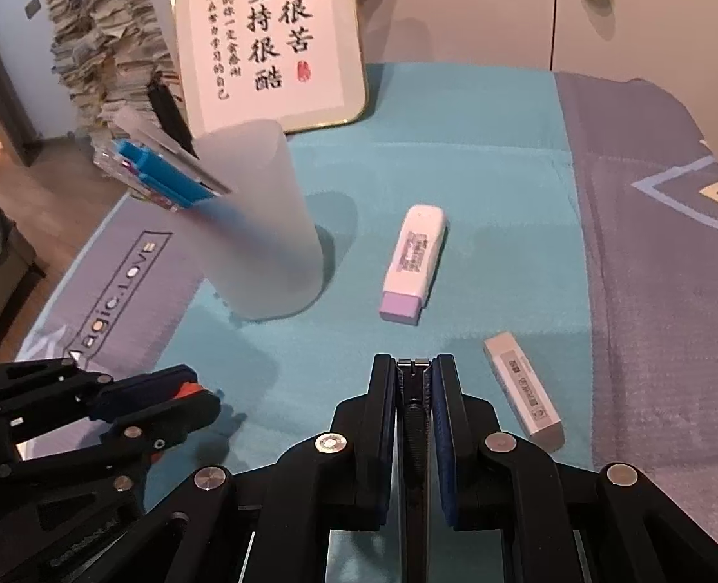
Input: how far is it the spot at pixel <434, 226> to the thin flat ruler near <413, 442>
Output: Approx. 5.7 in.
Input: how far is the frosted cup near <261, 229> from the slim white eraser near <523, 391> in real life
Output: Approx. 5.6 in.
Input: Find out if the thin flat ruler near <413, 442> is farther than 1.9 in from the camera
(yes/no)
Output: Yes.
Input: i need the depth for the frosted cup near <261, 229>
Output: Approx. 7.2 in.
